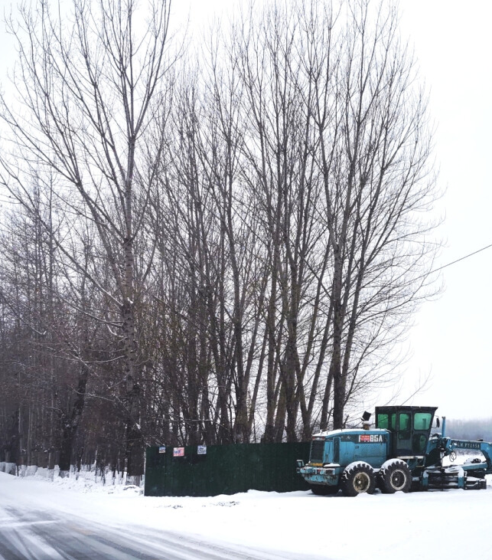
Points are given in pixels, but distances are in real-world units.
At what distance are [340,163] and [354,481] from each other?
486 inches

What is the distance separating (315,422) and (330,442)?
658cm

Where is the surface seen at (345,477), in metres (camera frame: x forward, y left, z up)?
(20.19, -2.90, -5.75)

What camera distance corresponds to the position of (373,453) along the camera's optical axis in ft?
72.1

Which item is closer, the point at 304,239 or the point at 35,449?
the point at 304,239

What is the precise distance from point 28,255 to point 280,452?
1899 centimetres

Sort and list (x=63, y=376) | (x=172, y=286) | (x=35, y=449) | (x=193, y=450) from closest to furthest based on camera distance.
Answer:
1. (x=193, y=450)
2. (x=172, y=286)
3. (x=63, y=376)
4. (x=35, y=449)

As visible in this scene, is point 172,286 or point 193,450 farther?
point 172,286

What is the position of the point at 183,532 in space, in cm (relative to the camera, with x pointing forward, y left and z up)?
(1294, 117, -473)

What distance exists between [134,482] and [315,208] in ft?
41.0

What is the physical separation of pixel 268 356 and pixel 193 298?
364 centimetres

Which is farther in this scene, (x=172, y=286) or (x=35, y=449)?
(x=35, y=449)

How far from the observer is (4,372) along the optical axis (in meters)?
43.2

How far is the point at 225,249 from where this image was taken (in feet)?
88.1

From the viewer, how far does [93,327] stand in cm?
3089

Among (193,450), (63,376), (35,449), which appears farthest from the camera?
(35,449)

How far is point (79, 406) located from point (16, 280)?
7.95 meters

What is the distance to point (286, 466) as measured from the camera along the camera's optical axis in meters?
23.9

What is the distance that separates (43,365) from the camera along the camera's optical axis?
123 ft

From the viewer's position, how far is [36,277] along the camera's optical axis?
117 feet

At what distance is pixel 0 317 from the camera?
47660 millimetres

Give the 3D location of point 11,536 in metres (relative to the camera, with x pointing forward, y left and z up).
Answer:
(12.66, 4.29, -4.70)

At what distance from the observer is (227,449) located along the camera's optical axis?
2338 cm
